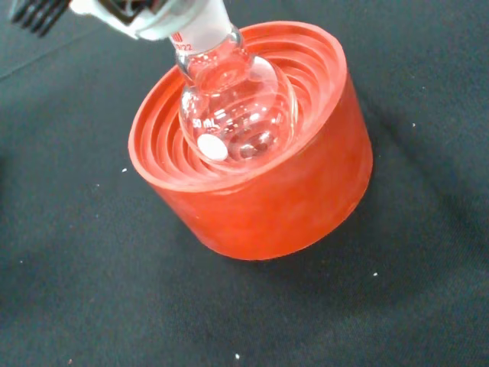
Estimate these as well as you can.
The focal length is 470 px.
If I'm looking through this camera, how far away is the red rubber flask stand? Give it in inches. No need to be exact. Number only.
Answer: 7
